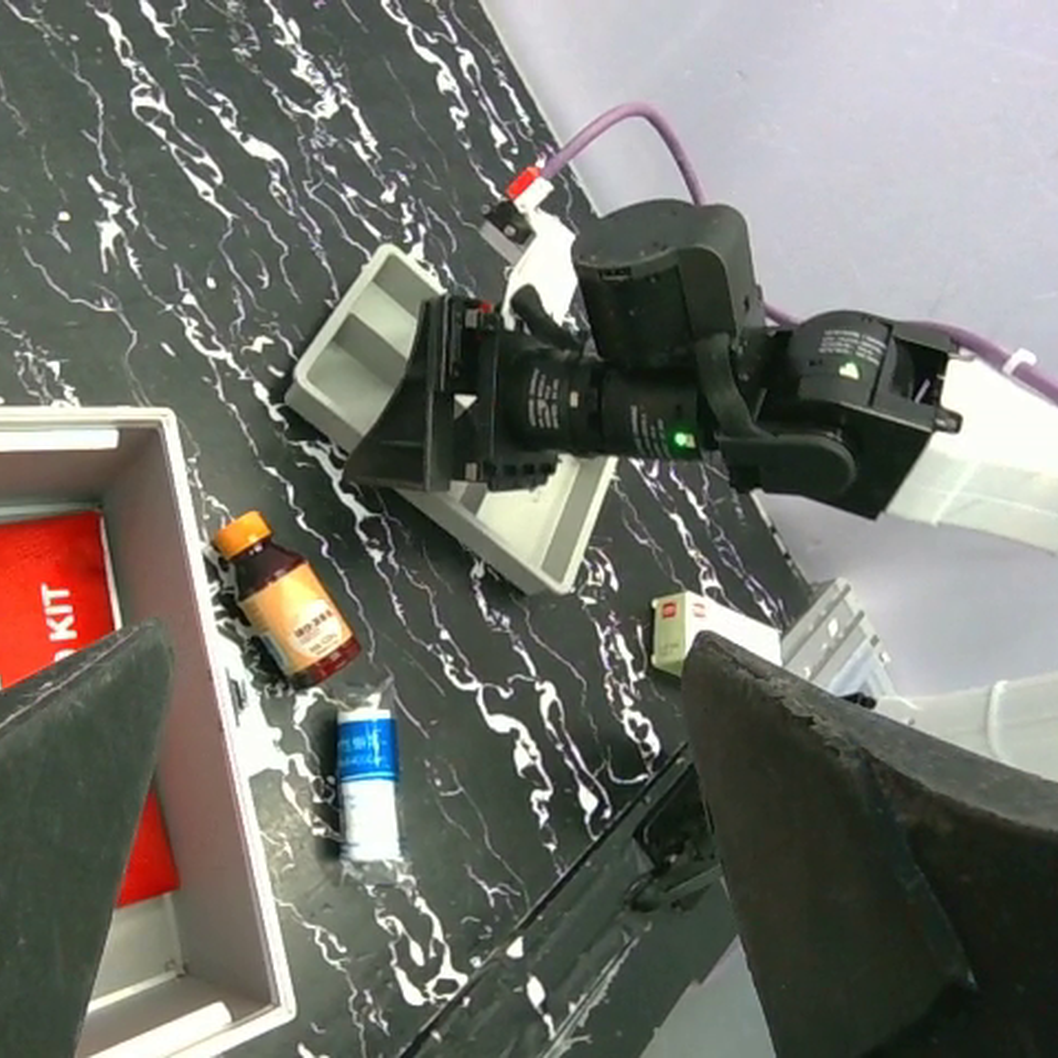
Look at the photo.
> Someone wants to drag the brown bottle @ (283, 596) to the shallow grey divided tray @ (527, 534). Do they drag it right or left in the picture?
Right.
> To bring the small white box @ (684, 616) to the brown bottle @ (283, 596), is the motion to the right or to the left in the image?
Left.
> Quick check: is the brown bottle @ (283, 596) less than 3 cm wide? True or false?
False.
